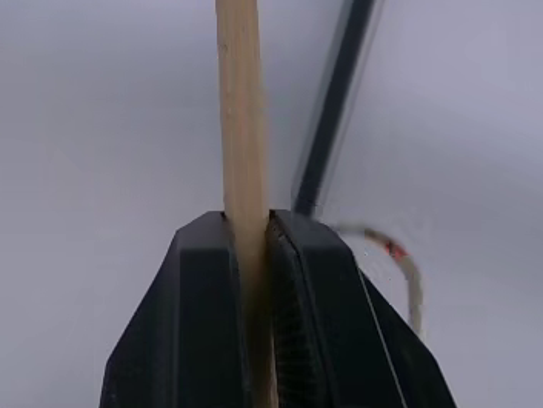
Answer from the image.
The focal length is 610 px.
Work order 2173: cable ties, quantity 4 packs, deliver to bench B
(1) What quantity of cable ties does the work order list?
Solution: 4 packs
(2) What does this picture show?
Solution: A black gripper holds a light wooden stick above a pale surface, with a dark rod and a curved beige object with a red mark behind it.
(3) Distance from camera: which is greater, the surface at column 416, row 402 or the light wooden chopstick at column 236, row 43?
Solution: light wooden chopstick at column 236, row 43
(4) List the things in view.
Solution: Black gripper, wooden stick, dark rod, curved beige object
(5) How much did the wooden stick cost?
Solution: The photo can't show what the stick cost, so I can't tell.
(6) Say whether the surface at column 363, row 83 is located less than 1300 mm from the camera that shot this.
Solution: Yes.
